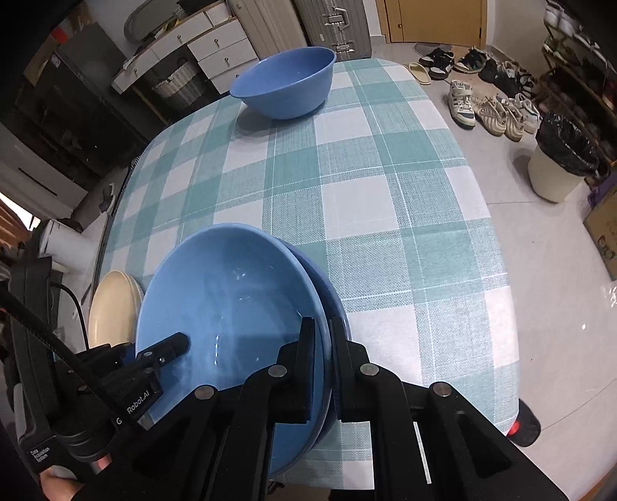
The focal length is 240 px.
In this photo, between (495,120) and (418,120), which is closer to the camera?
(418,120)

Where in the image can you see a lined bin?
(559,162)

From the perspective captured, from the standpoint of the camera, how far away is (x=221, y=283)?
0.193 metres

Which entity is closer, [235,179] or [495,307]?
[495,307]

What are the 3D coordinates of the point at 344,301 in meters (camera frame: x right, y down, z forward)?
(0.024, 0.032, 0.219)

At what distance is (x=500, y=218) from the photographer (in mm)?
613

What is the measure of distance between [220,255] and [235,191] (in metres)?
0.159

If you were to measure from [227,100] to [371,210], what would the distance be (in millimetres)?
456

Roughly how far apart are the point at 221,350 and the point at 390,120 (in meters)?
0.353

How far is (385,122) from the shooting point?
0.279 m

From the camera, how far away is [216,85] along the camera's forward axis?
1086 millimetres

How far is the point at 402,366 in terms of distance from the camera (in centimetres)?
18.7

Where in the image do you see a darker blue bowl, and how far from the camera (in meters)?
(336, 304), 0.130 meters

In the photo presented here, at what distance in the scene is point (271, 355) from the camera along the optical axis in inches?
7.65

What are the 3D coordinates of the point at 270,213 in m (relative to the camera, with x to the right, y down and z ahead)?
(-0.057, -0.063, 0.272)

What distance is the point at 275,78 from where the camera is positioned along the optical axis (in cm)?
31.2

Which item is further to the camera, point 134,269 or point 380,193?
point 134,269

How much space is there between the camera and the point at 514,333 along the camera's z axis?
165mm

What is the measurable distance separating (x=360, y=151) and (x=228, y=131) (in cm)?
25.9
